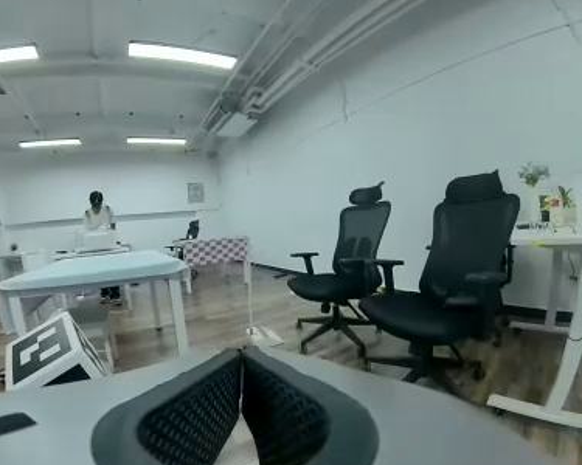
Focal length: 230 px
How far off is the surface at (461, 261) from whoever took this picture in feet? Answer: 3.7 ft
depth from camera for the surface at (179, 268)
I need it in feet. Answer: 3.1 ft
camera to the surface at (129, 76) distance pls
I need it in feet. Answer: 8.1 ft
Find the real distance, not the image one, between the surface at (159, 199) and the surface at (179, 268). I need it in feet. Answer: 15.7 ft
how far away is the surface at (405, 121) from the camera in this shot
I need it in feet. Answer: 7.3 ft
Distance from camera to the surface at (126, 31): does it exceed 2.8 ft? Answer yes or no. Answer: yes
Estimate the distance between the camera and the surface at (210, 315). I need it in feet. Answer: 7.3 ft
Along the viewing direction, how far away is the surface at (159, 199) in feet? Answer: 15.9 ft
